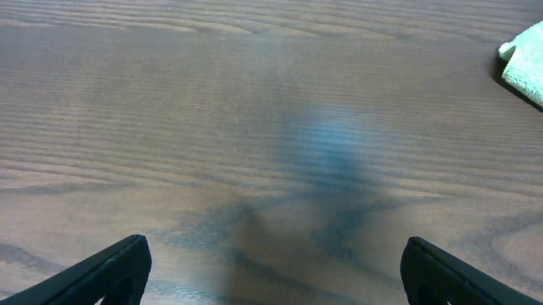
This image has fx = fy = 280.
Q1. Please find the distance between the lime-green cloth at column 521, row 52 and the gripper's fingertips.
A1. Looks like 0.321 m.

